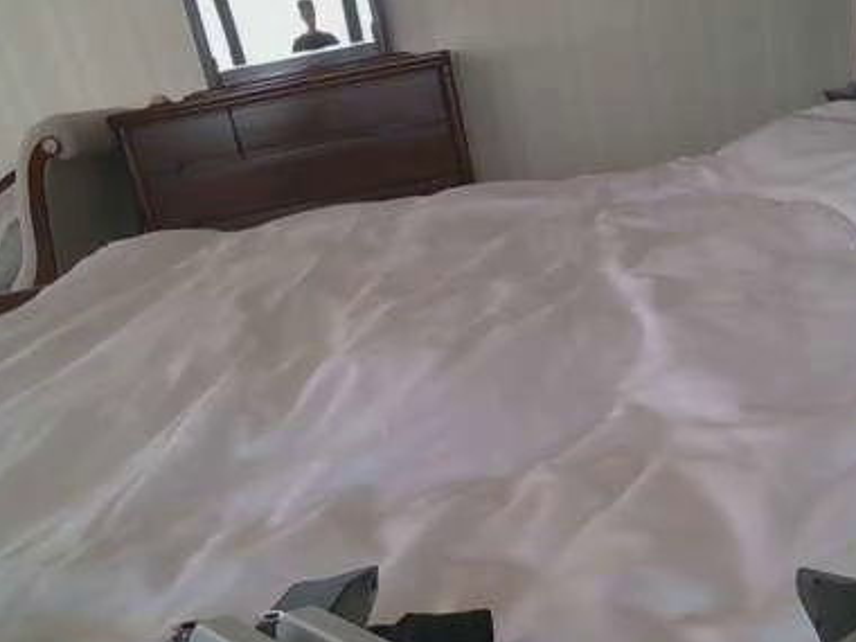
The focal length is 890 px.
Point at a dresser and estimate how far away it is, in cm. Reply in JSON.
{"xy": [255, 152], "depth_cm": 297.0}
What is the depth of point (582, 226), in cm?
116.8
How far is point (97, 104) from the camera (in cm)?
333.6
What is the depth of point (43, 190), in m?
2.736
